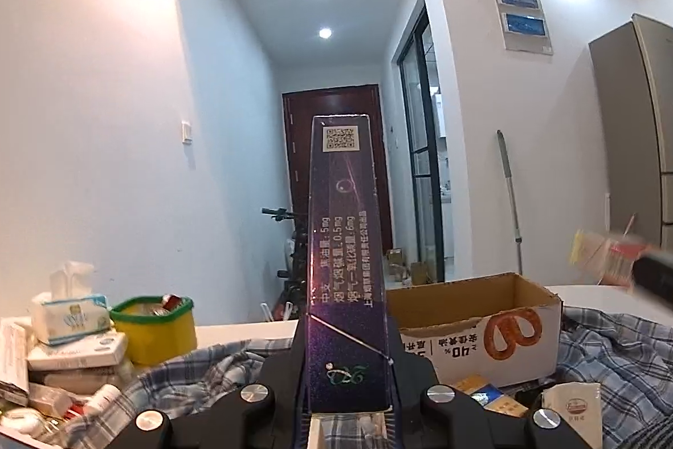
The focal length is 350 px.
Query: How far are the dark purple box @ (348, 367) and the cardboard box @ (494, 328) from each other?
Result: 29.8cm
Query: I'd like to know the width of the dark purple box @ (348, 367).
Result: 2.1cm
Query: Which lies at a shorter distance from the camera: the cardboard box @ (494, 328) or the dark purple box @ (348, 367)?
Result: the dark purple box
